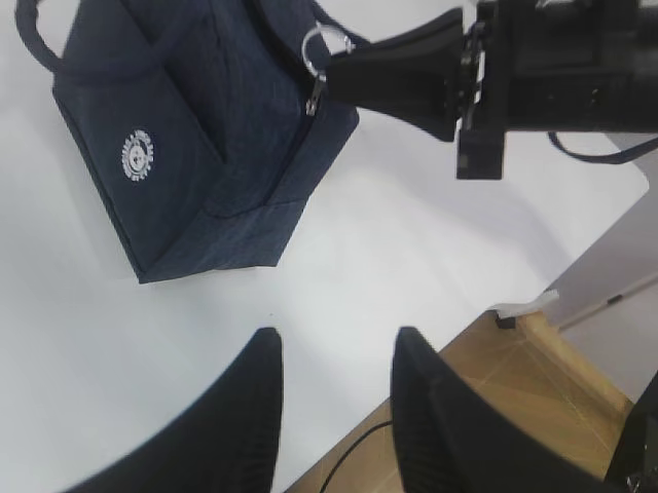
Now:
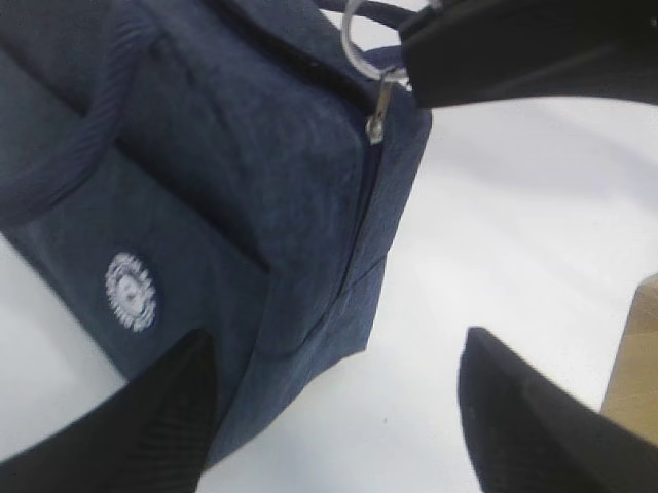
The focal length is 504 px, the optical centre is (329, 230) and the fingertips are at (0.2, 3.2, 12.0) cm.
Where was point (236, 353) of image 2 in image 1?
[190, 208]
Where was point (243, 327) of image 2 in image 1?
[199, 192]
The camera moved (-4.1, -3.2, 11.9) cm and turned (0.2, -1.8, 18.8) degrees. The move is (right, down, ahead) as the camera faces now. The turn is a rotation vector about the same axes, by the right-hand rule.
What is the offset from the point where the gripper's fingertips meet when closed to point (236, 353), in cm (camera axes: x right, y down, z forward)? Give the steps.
Match in image 1: (190, 208)
Lens distortion: small
With the camera's turn undone = (190, 208) rotated by (-0.2, 1.8, -18.8) degrees = (207, 253)
Parallax in y = 253 - 353 = -100 px
Pixels from centre = 253 - 230 = 23 px
Depth = (focal length × move down - pixels from centre × move ahead) / parallax = (504 × (-3.2) - 23 × 11.9) / (-100) = (-1612.8 - 273.7) / (-100) = -1886.5 / (-100) = 18.9 cm
Right of the camera = (x - centre x) × depth / focal length = (236 - 329) × 18.9 / 504 = -3.5 cm
Down from the camera = (y - centre y) × depth / focal length = (353 - 230) × 18.9 / 504 = 4.6 cm
From the fingertips = (right, down, depth) - fingertips = (-3.5, 4.6, 18.9) - (0.2, 3.2, 12.0) = (-3.7, 1.4, 6.9) cm
If I closed now, would that point be between the fingertips? no
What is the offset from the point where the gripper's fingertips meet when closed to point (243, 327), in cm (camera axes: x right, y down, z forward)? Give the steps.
Match in image 1: (199, 192)
Lens distortion: small
With the camera's turn undone = (199, 192) rotated by (-0.2, 1.8, -18.8) degrees = (211, 235)
Parallax in y = 235 - 327 = -92 px
Pixels from centre = 235 - 230 = 5 px
Depth = (focal length × move down - pixels from centre × move ahead) / parallax = (504 × (-3.2) - 5 × 11.9) / (-92) = (-1612.8 - 59.5) / (-92) = -1672.3 / (-92) = 18.2 cm
Right of the camera = (x - centre x) × depth / focal length = (243 - 329) × 18.2 / 504 = -3.1 cm
Down from the camera = (y - centre y) × depth / focal length = (327 - 230) × 18.2 / 504 = 3.5 cm
From the fingertips = (right, down, depth) - fingertips = (-3.1, 3.5, 18.2) - (0.2, 3.2, 12.0) = (-3.3, 0.3, 6.2) cm
If I closed now, would that point be between the fingertips? no
